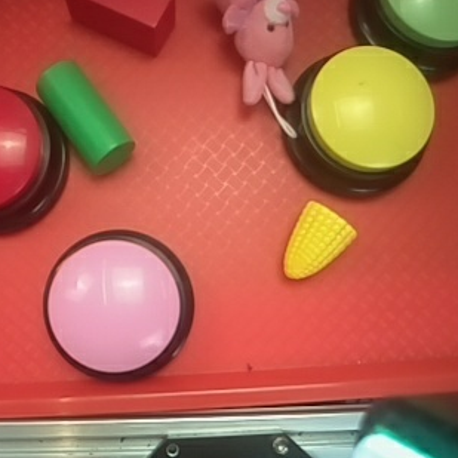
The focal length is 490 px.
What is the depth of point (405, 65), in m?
0.262
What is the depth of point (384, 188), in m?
0.293
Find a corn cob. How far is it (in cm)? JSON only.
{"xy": [317, 240], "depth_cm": 27.3}
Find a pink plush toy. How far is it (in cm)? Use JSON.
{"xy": [260, 21], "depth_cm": 26.5}
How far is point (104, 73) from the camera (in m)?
0.297
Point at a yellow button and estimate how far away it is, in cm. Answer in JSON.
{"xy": [366, 111], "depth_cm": 26.0}
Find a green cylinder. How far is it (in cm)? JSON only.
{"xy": [88, 116], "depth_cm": 26.6}
